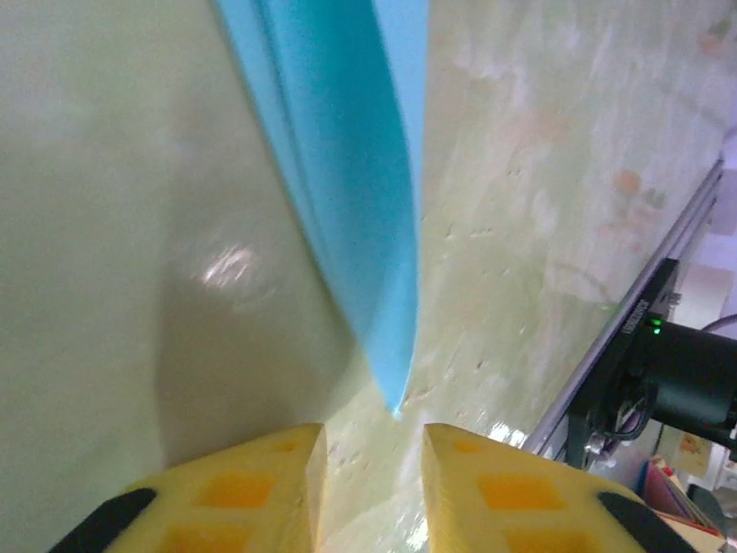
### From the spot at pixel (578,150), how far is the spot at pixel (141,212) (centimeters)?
16 cm

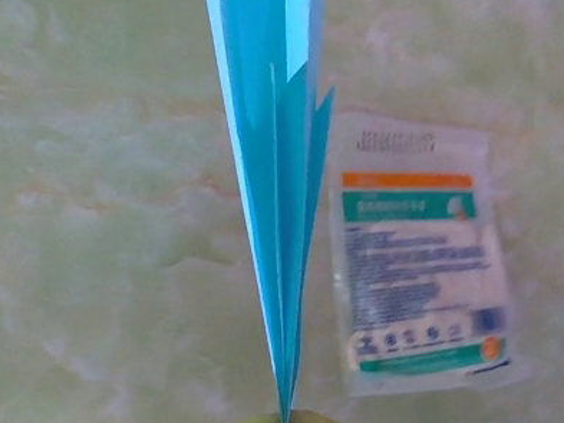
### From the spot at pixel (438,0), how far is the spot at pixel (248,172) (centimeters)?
25 cm

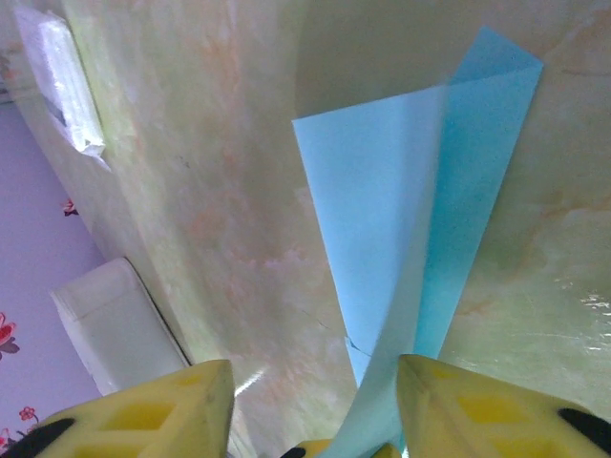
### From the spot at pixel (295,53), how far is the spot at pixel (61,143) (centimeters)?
48 cm

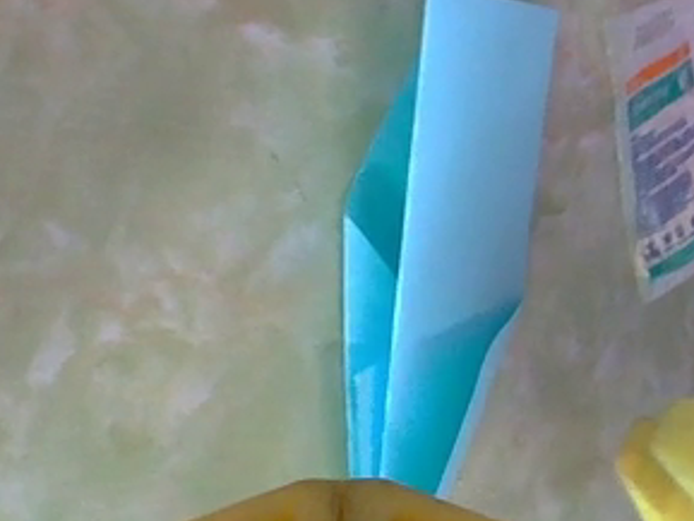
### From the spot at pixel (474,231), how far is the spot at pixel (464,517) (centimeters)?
20 cm

